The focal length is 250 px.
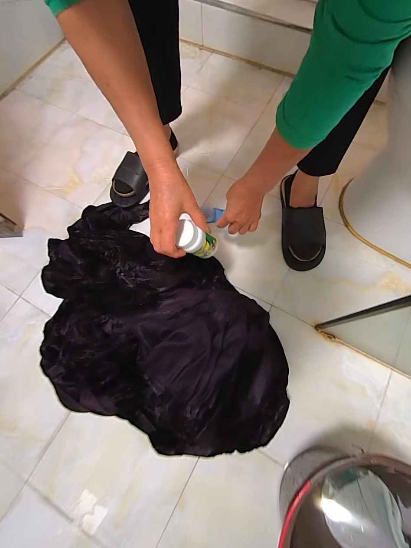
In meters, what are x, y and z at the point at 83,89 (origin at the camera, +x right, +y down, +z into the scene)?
(-0.453, -0.685, 0.913)

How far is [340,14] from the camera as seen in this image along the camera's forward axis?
215 millimetres

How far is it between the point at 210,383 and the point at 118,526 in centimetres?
33.7

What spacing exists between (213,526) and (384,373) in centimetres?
48.4

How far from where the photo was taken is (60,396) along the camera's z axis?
0.551 metres

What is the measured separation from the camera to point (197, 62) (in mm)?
927

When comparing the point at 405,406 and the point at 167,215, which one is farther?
the point at 405,406

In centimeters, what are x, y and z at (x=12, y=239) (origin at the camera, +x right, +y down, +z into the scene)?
(-56.3, -10.1, 71.8)

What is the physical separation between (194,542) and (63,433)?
0.344 m

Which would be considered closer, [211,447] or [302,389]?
[211,447]

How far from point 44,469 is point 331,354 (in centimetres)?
67.4

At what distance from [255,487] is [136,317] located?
42.6 centimetres

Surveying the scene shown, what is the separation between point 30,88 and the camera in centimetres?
93.5

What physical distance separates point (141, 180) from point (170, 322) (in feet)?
1.450

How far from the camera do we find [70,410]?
1.843 feet

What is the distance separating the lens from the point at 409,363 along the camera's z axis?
1.823ft

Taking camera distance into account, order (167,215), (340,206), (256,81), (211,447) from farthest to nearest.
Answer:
(256,81) > (340,206) > (211,447) > (167,215)

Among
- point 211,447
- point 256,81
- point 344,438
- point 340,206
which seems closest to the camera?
point 211,447

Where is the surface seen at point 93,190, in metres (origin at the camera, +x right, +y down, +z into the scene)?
(-0.344, -0.257, 0.758)

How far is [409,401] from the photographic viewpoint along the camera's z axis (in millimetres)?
538

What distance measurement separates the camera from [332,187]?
0.725 metres

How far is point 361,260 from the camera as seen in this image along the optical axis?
647 millimetres

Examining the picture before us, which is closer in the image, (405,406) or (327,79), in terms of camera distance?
(327,79)
